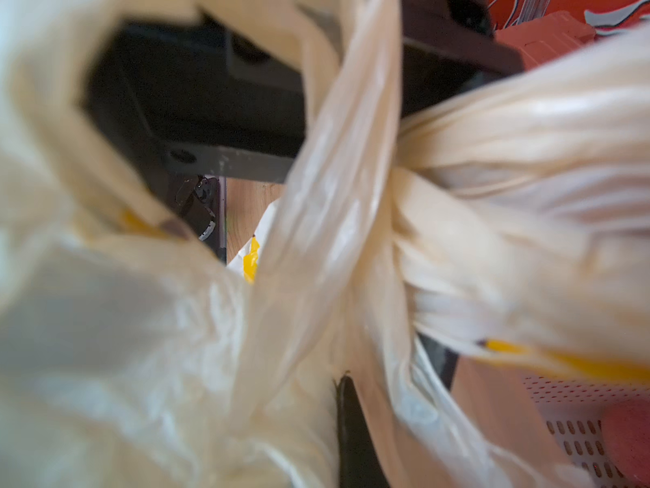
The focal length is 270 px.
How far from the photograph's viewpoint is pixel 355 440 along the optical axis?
0.068 meters

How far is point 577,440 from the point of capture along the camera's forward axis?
26.4cm

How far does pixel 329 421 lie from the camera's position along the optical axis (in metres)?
0.075

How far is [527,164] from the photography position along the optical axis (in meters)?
0.049

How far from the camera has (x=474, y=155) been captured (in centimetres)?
5.4

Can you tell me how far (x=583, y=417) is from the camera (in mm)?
271

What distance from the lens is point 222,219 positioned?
0.490 m

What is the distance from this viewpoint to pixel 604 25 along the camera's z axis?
46.2 cm

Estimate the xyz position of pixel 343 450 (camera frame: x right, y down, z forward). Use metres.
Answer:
(0.005, 0.047, 0.067)

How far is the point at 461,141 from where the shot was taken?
55mm
